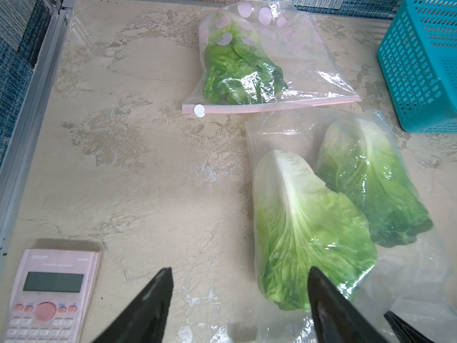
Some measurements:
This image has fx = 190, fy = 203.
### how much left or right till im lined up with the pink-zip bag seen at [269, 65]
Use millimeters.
Roughly 41 mm right.

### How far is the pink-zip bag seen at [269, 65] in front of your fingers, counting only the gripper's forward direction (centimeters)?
24.1 cm from the fingertips.

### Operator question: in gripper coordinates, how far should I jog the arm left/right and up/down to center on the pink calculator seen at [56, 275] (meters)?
It's 0.214 m left and 0.119 m down.

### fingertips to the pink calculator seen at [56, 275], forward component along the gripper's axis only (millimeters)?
83 mm or so.

